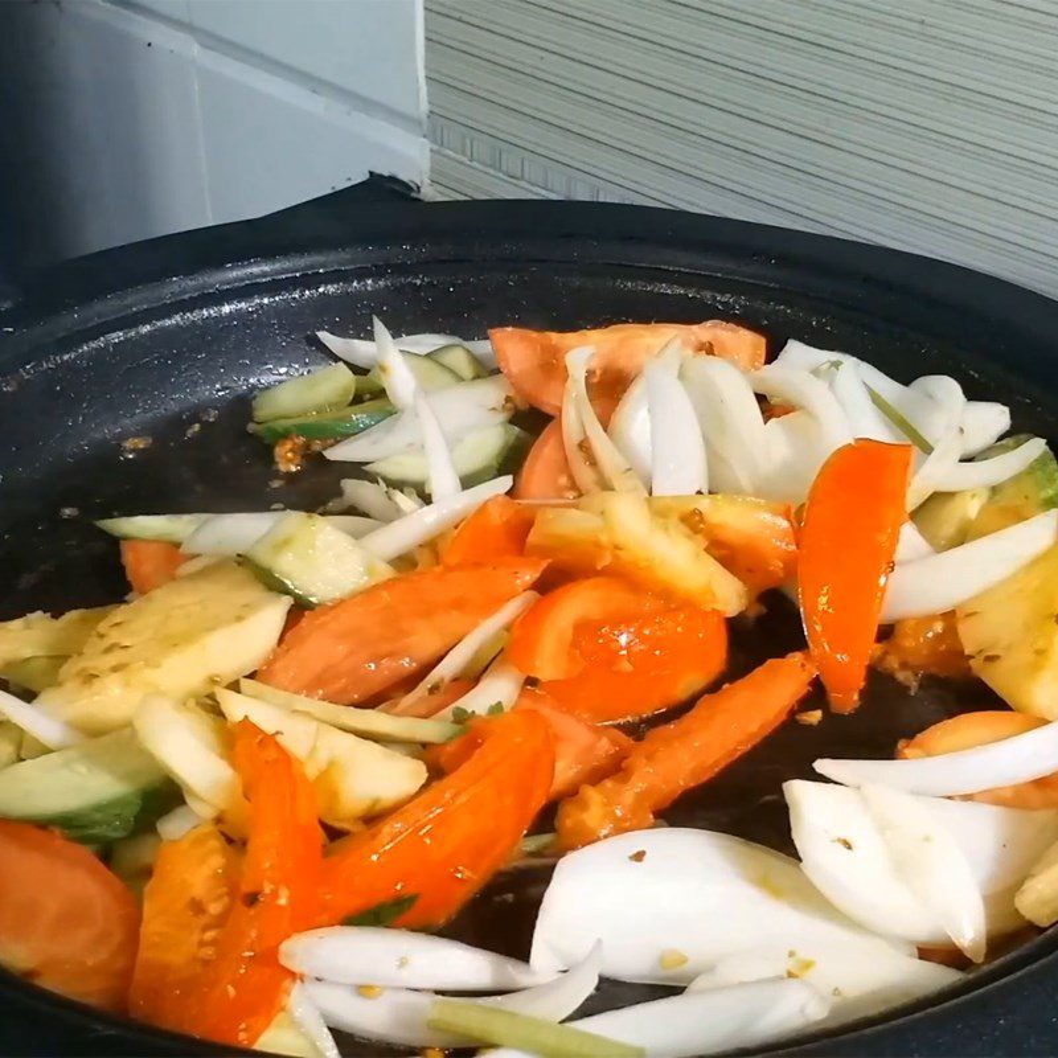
Measure longest side of the pineapple chunk @ (169,647). A rough figure will do. Tell me briefly. Best guess, 5 cm.
Give an estimate of the overall length of the sliced white onion @ (683,906). A rough figure will do. Answer in a sentence. I'd say 6 cm.
How long is the red tomato slice @ (612,355)? A rough figure will do. Tell me briefly. Roughly 6 cm.
